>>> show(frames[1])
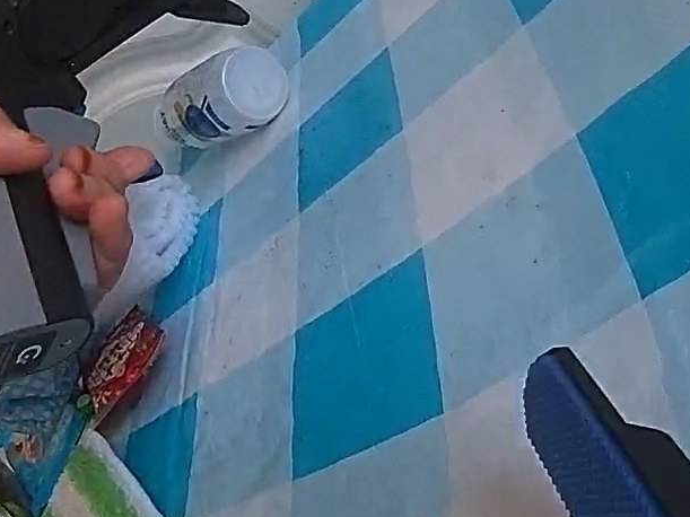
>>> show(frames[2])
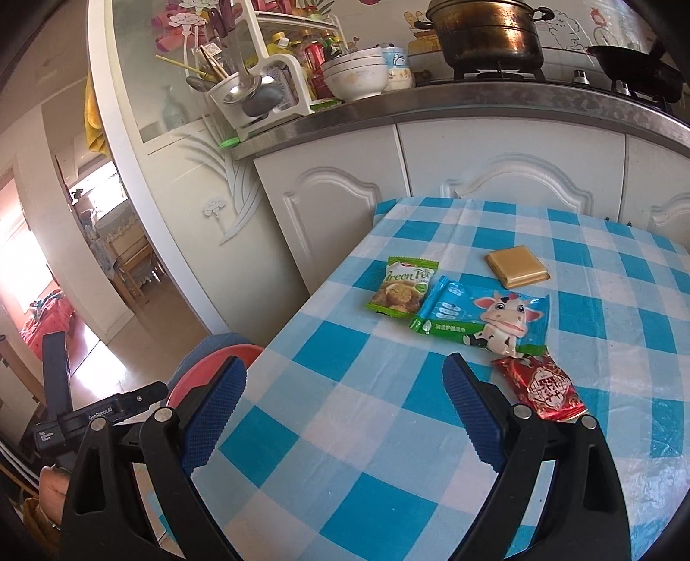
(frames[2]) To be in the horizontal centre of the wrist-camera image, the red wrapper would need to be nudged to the left.
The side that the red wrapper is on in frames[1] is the left.
